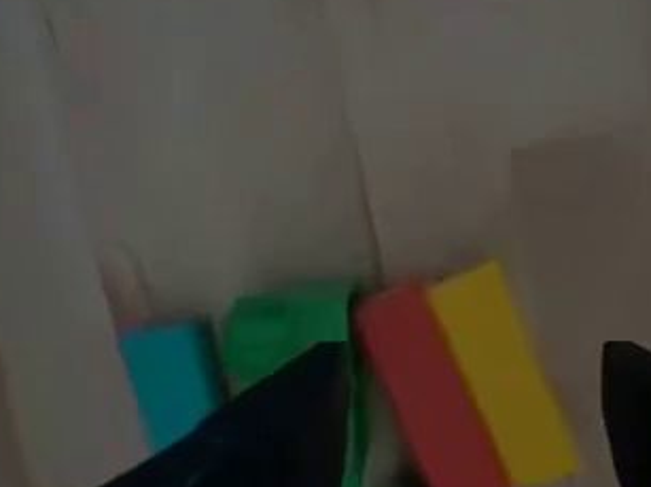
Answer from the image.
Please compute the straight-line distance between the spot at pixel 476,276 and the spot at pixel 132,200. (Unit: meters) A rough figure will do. Approximately 0.11 meters.
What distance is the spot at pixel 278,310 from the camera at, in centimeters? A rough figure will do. That's 21 centimeters.
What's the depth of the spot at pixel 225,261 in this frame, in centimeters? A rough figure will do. Estimated at 23 centimeters.
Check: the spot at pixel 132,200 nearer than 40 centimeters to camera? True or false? True.
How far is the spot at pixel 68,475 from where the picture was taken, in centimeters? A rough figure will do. Looks like 25 centimeters.
